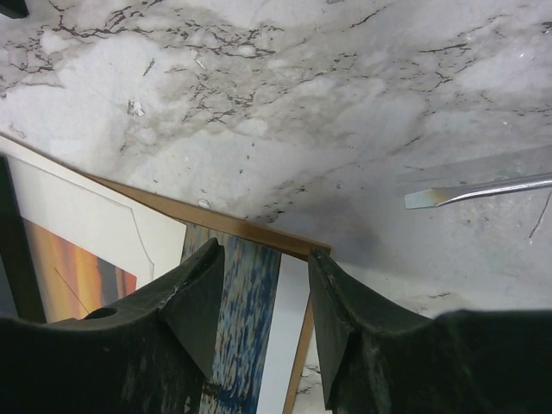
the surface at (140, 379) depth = 65 millimeters
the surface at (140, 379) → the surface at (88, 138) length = 143 millimeters
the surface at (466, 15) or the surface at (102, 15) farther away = The surface at (102, 15)
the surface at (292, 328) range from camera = 175 millimeters
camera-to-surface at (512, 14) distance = 99 millimeters
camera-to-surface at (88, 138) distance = 169 millimeters
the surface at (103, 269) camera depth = 204 millimeters
